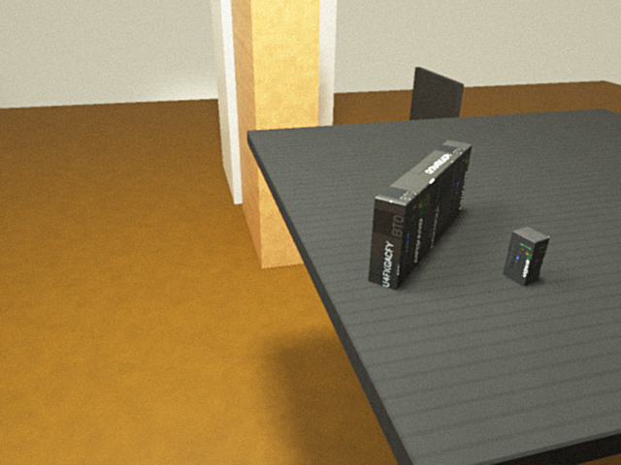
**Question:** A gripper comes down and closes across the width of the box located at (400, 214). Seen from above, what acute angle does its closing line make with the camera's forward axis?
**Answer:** ~58°.

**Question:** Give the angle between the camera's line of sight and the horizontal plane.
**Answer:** ~28°.

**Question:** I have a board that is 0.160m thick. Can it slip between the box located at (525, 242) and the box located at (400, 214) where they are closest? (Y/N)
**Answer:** N.

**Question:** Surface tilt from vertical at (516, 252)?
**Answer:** ~0°.

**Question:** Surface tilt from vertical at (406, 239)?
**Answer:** ~0°.

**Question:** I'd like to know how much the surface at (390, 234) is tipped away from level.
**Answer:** ~90°.

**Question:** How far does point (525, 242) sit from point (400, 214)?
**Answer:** ~0.143m.

